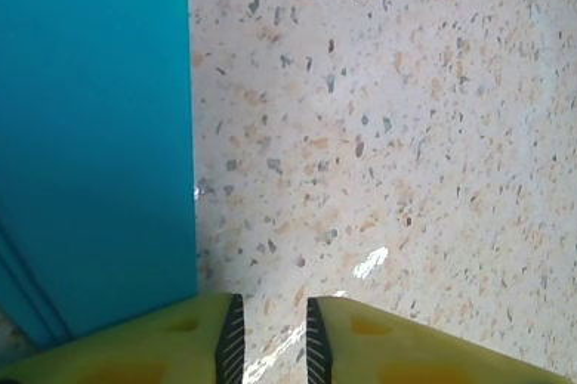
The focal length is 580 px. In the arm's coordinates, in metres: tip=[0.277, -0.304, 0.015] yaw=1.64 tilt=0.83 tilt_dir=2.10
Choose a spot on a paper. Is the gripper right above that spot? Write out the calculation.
Paper: pixel (17, 24)
Where the gripper would land: (239, 304)
Offset right in the picture ~ -0.035 m
Offset up in the picture ~ 0.048 m
Picture right, in the arm's axes = (cos(yaw), sin(yaw)) = (cos(1.64), sin(1.64)) = (-0.069, 0.998)
Picture up, in the arm's axes = (-sin(yaw), cos(yaw)) = (-0.998, -0.069)
Move = offset right * picture right + offset up * picture up = -0.035 * (-0.069, 0.998) + 0.048 * (-0.998, -0.069) = (-0.045, -0.038) m
Target = tip + move = (0.277, -0.304) + (-0.045, -0.038) = (0.232, -0.342) m
Distance to move = sqrt((-0.045)**2 + (-0.038)**2) = 0.059 m
Lined up (within 0.02 m)? 0.059 >= 0.02, so no
